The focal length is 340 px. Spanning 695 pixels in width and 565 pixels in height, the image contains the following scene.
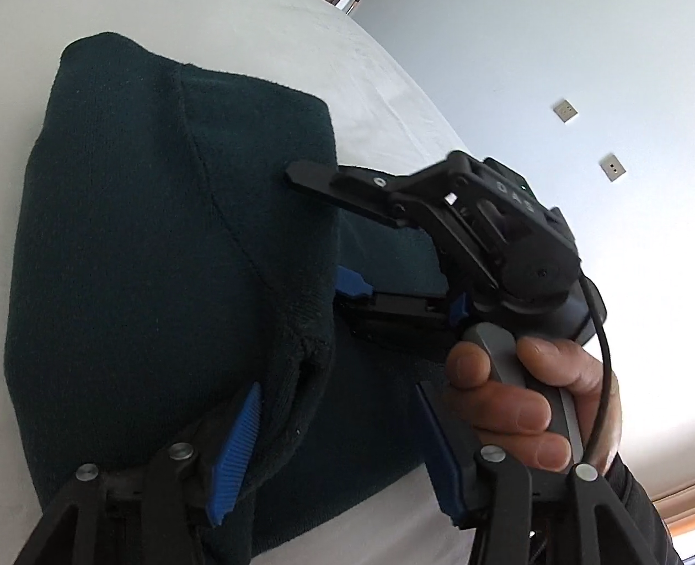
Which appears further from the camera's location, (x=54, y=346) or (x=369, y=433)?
(x=369, y=433)

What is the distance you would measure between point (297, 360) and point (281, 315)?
0.066 ft

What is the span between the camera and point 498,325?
140 mm

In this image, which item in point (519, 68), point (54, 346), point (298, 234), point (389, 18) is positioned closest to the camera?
point (54, 346)

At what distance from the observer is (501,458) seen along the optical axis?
0.230 feet

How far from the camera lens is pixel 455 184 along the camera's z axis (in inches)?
4.77

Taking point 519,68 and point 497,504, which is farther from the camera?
point 519,68

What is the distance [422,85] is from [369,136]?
4.826ft

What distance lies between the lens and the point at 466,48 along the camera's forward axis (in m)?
1.357

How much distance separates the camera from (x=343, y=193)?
5.77 inches

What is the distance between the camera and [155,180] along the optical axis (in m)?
0.130

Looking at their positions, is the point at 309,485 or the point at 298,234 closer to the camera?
the point at 309,485

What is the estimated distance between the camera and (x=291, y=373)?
12.7 cm

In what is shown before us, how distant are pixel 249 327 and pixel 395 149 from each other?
0.388 m

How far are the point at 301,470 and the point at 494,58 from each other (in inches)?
70.55

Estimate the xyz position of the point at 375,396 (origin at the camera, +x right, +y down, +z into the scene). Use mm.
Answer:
(15, 59, 169)

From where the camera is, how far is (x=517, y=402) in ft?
0.349

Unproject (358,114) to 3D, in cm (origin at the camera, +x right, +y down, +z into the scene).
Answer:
(1.7, -23.5, 43.3)

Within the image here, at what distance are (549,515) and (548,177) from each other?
58.60 inches

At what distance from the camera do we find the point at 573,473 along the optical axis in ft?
0.200

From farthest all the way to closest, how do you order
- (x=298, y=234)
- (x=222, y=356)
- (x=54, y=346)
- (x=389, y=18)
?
(x=389, y=18) > (x=298, y=234) > (x=222, y=356) > (x=54, y=346)

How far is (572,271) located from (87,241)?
19.7 cm

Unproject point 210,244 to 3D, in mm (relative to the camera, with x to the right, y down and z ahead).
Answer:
(-57, -16, 134)
